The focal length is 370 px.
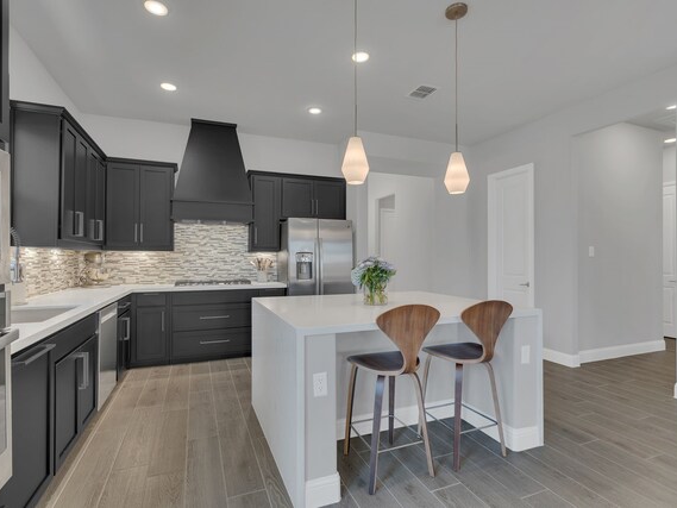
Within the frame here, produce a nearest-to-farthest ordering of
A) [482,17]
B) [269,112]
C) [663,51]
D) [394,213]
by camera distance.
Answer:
[482,17] < [663,51] < [269,112] < [394,213]

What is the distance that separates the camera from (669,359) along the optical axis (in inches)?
172

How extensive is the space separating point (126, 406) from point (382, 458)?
216 centimetres

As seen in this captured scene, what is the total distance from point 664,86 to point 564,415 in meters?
3.01

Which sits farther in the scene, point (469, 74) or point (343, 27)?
point (469, 74)

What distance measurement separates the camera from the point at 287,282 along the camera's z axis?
4614 mm

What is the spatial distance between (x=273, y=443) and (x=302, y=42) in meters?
2.88

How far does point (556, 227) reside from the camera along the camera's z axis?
14.1 feet

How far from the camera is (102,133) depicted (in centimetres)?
433

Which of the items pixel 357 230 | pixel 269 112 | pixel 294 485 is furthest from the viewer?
pixel 357 230

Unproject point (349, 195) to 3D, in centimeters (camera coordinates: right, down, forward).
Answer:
(15, -82, 518)

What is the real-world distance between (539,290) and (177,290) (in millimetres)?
4247

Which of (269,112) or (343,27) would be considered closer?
(343,27)

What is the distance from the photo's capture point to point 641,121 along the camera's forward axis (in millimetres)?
4391

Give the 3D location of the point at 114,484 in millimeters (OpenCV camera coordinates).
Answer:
(-1222, 1259, 1987)

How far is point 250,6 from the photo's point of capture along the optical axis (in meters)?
2.46

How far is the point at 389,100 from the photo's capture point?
3.93 m

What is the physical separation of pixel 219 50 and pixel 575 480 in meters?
3.78

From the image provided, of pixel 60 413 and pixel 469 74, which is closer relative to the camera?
pixel 60 413

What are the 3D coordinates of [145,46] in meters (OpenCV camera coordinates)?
(-1.53, -1.64, 2.89)

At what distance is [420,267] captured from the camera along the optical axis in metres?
6.98

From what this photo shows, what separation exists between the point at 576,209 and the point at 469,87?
183 centimetres

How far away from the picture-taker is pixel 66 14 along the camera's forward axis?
252 centimetres
